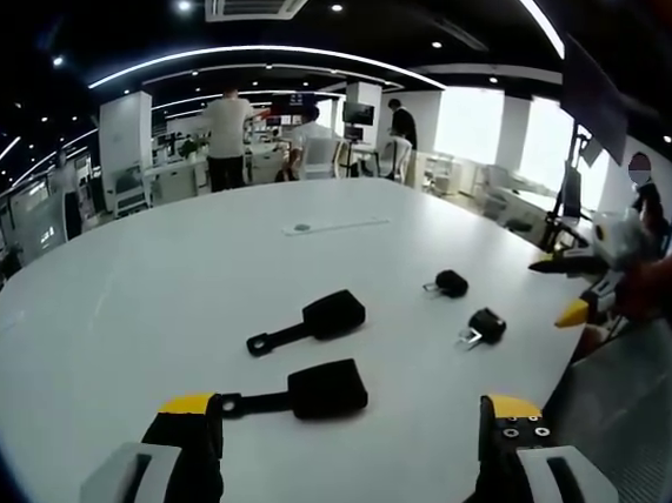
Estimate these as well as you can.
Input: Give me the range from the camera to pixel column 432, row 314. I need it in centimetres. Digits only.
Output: 35.6
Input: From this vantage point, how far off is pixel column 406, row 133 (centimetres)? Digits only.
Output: 306.5
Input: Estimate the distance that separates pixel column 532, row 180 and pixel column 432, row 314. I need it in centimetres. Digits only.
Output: 475.7
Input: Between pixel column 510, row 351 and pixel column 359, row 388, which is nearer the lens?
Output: pixel column 359, row 388
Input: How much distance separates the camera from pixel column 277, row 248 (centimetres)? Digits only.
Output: 53.0
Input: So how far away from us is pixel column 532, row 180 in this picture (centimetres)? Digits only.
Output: 336.3
